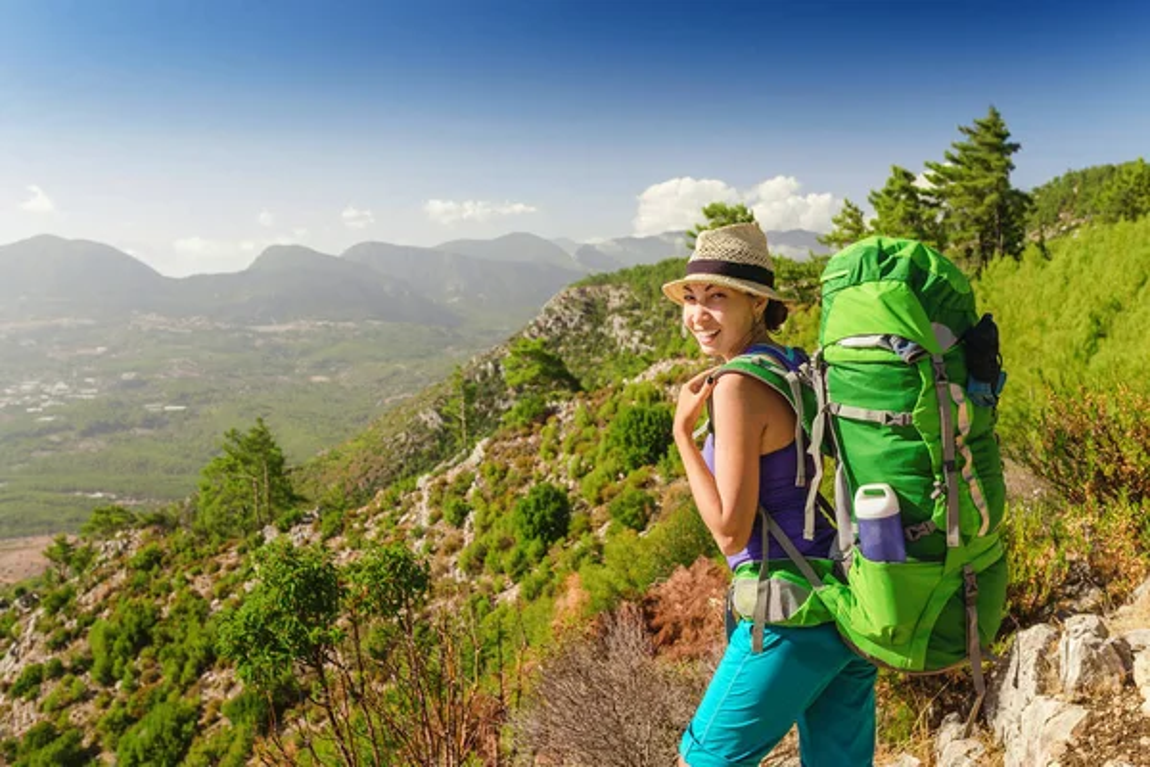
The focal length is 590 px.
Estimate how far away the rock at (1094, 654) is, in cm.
224.0
